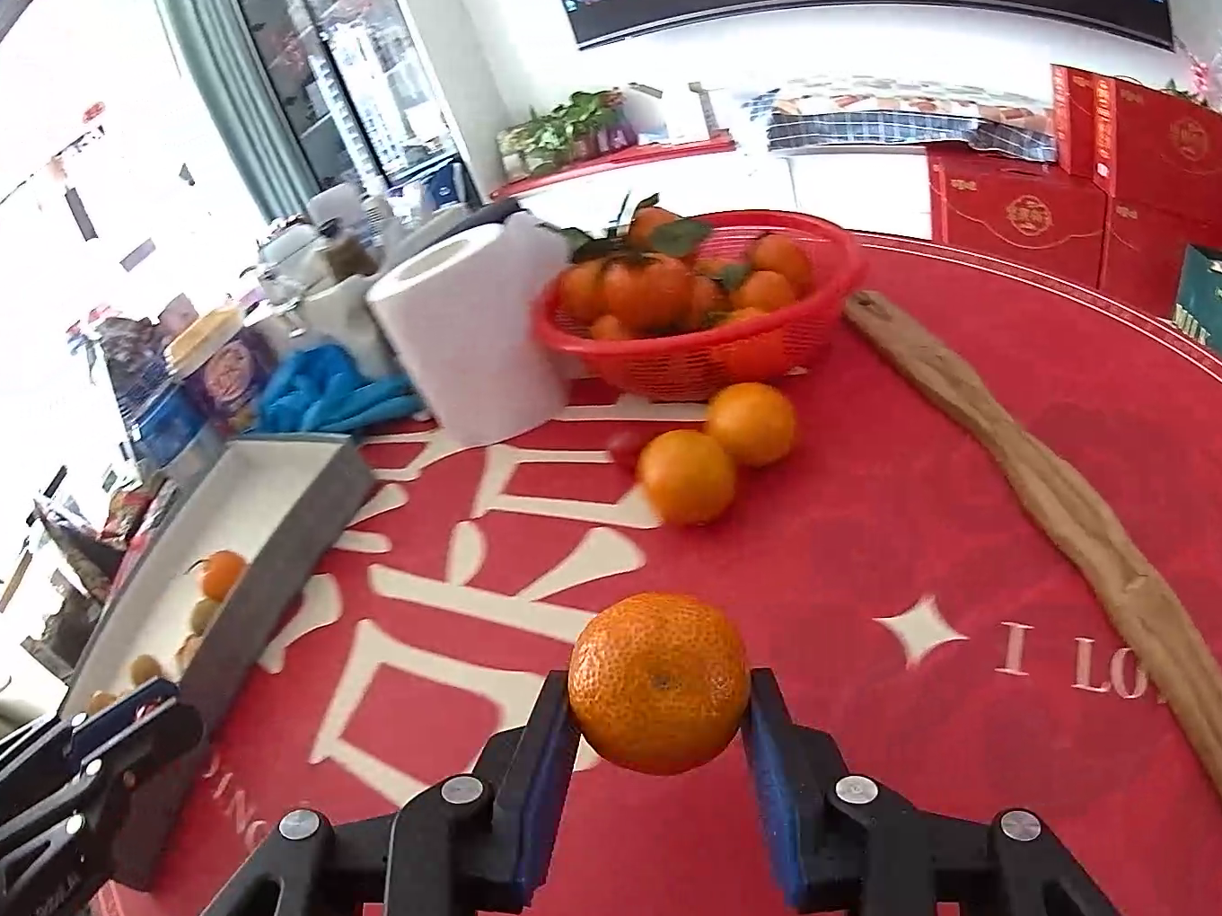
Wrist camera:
**Could you estimate how far the long wooden back scratcher at pixel x=1060, y=501 is from the camera?**
16.3 cm

**Is the orange at pixel x=656, y=667 small enough across to fit a 5 cm opening? (yes/no)**
Yes

**Compare the depth of the paper roll at pixel x=452, y=311 and the orange at pixel x=656, y=667. Which is farther?**
The paper roll

